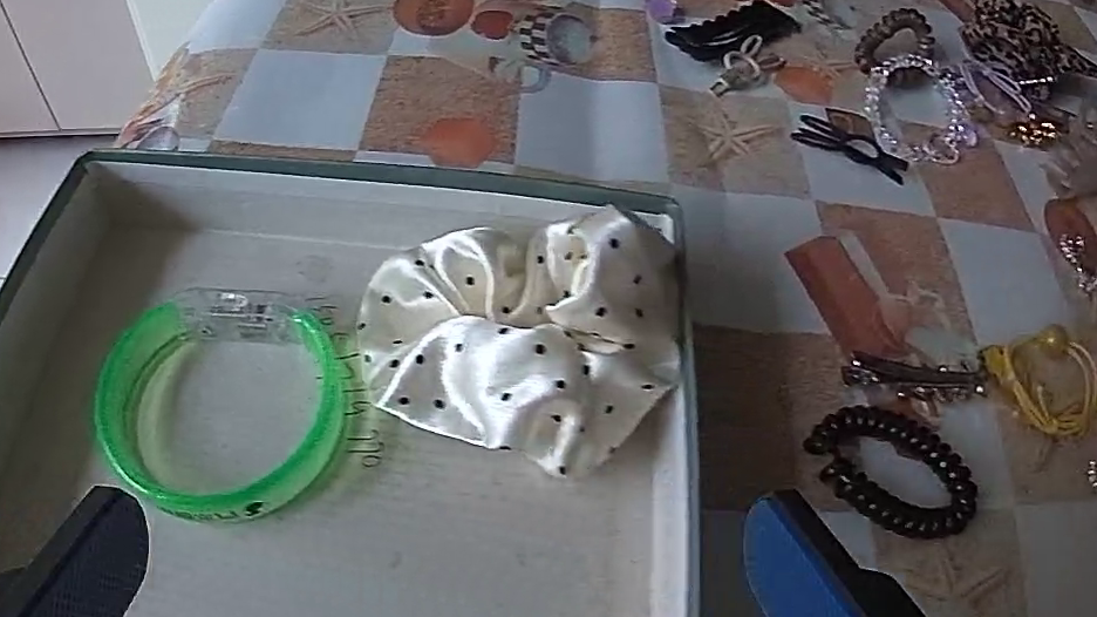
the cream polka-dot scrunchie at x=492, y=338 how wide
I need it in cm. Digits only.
9.1
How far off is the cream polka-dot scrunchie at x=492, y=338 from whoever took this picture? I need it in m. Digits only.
0.187
